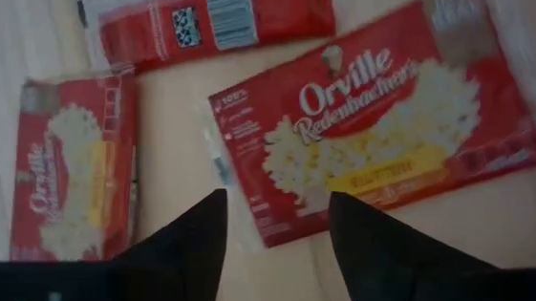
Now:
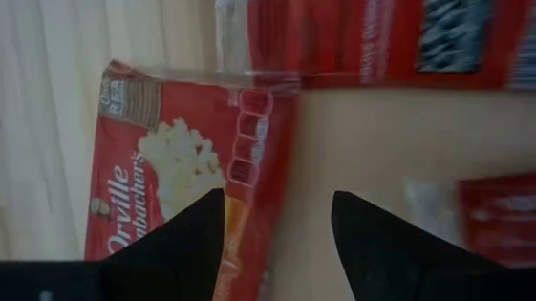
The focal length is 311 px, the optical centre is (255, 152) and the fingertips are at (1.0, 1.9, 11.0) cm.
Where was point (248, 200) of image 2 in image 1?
[115, 140]
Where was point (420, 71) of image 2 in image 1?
[181, 47]
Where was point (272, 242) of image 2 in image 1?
[134, 162]
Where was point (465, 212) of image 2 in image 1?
[213, 110]
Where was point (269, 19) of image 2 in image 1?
[110, 36]
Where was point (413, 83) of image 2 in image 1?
[182, 57]
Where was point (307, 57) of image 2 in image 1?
[133, 52]
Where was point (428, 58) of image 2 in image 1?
[181, 40]
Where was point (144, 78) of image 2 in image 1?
[49, 85]
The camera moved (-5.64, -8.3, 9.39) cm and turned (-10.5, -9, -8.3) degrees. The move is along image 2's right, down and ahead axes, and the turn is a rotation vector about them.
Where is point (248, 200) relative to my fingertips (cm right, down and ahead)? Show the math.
Match in image 1: (115, 140)
Lens distortion: small
Without the rotation = (115, 140) rotated by (10.5, 9, 8.3) degrees = (174, 68)
Shift in y = 68 − 200 = -132 px
Pixels from centre = 68 − 152 = -84 px
Depth = (focal length × move down − pixels from centre × move ahead) ÷ shift = (311 × (-8.3) − (-84) × 9.39) ÷ (-132) = (-2581.3 − (-788.76)) ÷ (-132) = -1792.54 ÷ (-132) = 13.6 cm
Right of the camera = (x − centre x) × depth ÷ focal length = (248 − 255) × 13.6 ÷ 311 = -0.3 cm
Down from the camera = (y − centre y) × depth ÷ focal length = (200 − 152) × 13.6 ÷ 311 = 2.1 cm
Offset = (right, down, depth) − fingertips = (-0.3, 2.1, 13.6) − (1.0, 1.9, 11.0) = (-1.3, 0.2, 2.6) cm
Is that point where the fingertips would close? no
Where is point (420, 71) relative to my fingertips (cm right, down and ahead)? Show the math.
Match in image 1: (181, 47)
Lens distortion: small
Without the rotation = (181, 47) rotated by (10.5, 9, 8.3) degrees = (248, -25)
Shift in x = 248 − 420 = -172 px
Pixels from centre = 248 − 255 = -7 px
Depth = (focal length × move right − pixels from centre × move ahead) ÷ shift = (311 × (-5.64) − (-7) × 9.39) ÷ (-172) = (-1754.04 − (-65.73)) ÷ (-172) = -1688.31 ÷ (-172) = 9.8 cm
Right of the camera = (x − centre x) × depth ÷ focal length = (420 − 255) × 9.8 ÷ 311 = 5.2 cm
Down from the camera = (y − centre y) × depth ÷ focal length = (71 − 152) × 9.8 ÷ 311 = -2.6 cm
Offset = (right, down, depth) − fingertips = (5.2, -2.6, 9.8) − (1.0, 1.9, 11.0) = (4.2, -4.5, -1.2) cm
Is that point where the fingertips would close? no
